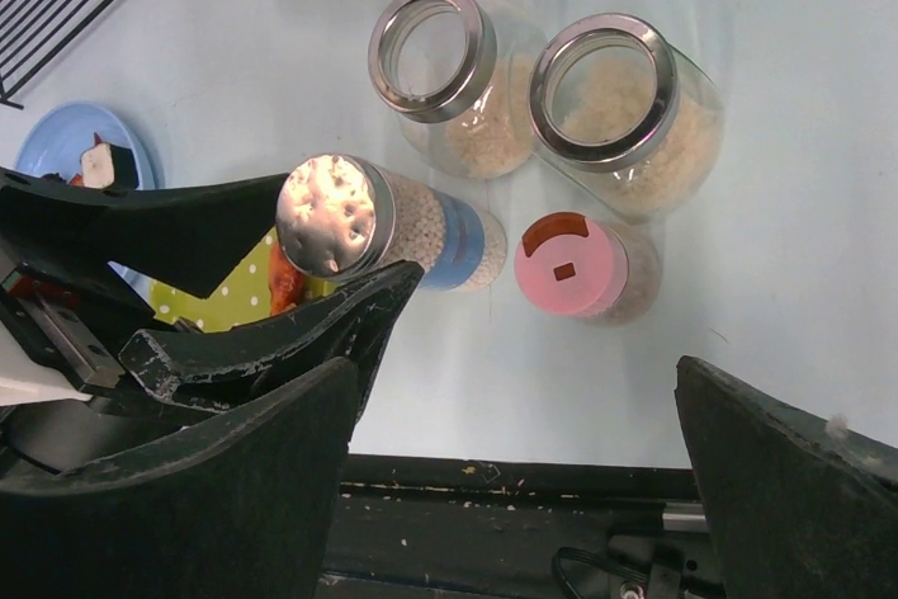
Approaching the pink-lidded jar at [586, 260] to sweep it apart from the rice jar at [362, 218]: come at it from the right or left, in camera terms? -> left
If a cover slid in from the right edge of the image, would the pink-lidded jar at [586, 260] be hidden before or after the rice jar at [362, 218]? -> before
